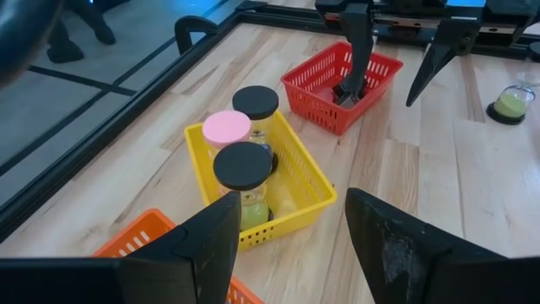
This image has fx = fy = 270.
- From the end effector's own viewpoint, up or down to point at the red basket near 321,72? Answer in a sentence.
- Shift up, then it points at the red basket near 321,72.
- Tell me which way, left or right, the TCP should go for the yellow basket near 300,192. Tell me briefly.
- Right, as far as I can tell.
- Question for the scene: gripper goes 0.42 m ahead in its facing direction — is the yellow basket near 300,192 still beyond it? Yes or no?
- No
- I need the distance between the fingertips and the pink cylinder. Answer in a sentence.
- Distance is 0.152 m.
- Could you work out how far sideways the hand must move to line up with the red basket near 321,72? Tell me briefly.
- Looks like 0.070 m right.
